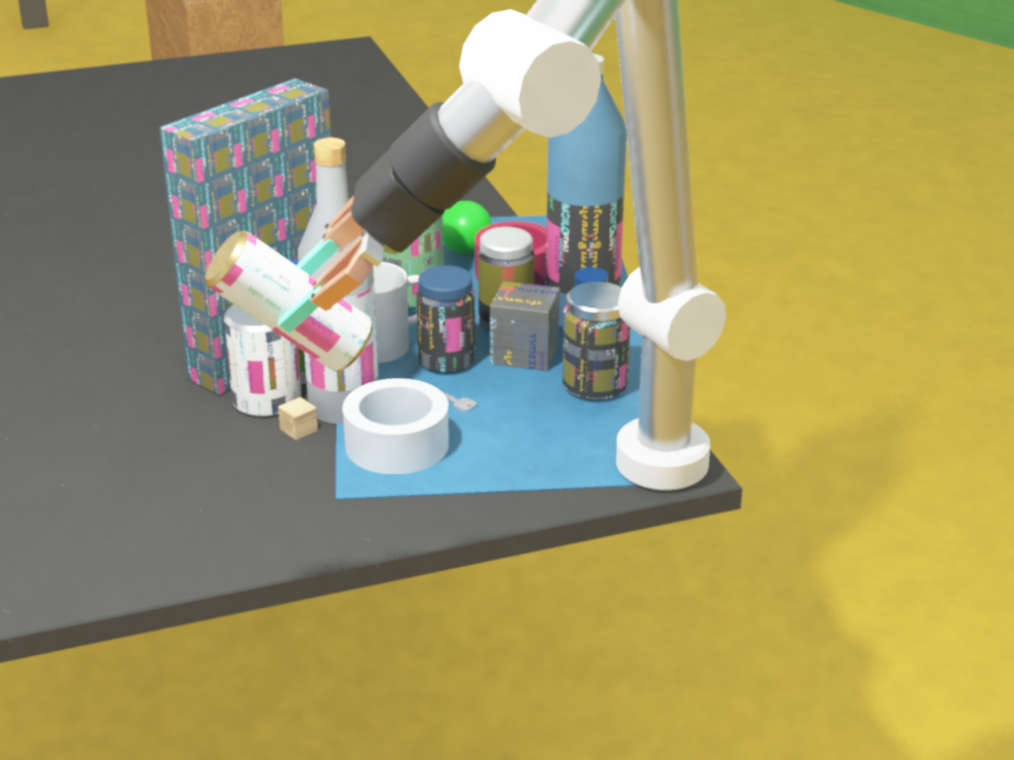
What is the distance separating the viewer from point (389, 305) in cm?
182.0

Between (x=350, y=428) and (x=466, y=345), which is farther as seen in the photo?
(x=466, y=345)

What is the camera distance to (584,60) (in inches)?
45.86

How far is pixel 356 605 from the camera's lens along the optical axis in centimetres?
262.0

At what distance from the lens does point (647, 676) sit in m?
2.48

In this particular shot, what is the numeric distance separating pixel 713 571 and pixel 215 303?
4.003 feet

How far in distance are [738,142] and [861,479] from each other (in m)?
1.53

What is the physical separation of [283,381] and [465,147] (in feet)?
1.97

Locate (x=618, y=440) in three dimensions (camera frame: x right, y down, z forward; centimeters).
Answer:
(11.2, 6.1, 165.8)

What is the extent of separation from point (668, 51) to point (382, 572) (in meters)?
0.55

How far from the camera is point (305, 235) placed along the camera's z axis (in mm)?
1663

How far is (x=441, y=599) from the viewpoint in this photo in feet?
8.64

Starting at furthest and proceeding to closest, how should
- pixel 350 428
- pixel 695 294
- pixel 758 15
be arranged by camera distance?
pixel 758 15, pixel 350 428, pixel 695 294

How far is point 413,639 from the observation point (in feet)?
8.36

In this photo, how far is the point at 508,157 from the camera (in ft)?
13.61

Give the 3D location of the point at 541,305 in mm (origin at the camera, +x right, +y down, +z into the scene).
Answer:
(37, -82, 1812)

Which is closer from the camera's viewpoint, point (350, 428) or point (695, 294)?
point (695, 294)
